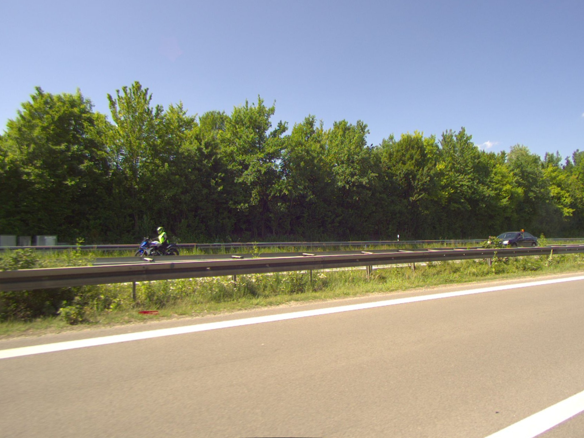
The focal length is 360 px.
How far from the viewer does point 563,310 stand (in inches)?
258

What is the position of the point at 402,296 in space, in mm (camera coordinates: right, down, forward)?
(2294, 1543, 7489)

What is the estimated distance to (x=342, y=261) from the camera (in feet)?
29.4

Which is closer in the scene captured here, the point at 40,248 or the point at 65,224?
the point at 40,248

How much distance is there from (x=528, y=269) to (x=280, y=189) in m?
24.7

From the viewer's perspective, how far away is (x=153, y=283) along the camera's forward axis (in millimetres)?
6837

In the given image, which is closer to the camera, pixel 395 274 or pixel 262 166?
pixel 395 274

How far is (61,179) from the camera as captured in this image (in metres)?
23.8

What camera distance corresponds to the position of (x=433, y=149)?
48425 mm

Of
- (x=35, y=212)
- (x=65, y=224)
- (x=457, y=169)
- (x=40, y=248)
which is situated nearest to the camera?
(x=40, y=248)

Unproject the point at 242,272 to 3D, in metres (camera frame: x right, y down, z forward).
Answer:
(-1.03, 1.05, 7.33)

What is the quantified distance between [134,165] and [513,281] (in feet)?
83.0

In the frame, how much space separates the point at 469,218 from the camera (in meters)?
48.6

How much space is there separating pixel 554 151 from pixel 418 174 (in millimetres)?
43038

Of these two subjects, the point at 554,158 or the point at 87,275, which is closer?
the point at 87,275

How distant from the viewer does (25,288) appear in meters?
5.32

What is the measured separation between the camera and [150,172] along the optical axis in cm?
2686

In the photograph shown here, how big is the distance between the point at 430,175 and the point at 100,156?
34252 millimetres

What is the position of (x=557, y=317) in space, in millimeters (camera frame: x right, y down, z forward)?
(4385, 1562, 6019)

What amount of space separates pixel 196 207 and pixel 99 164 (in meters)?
8.00

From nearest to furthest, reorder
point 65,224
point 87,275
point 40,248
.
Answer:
point 87,275 → point 40,248 → point 65,224

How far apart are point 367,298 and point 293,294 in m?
1.54

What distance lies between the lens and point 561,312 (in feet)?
20.6
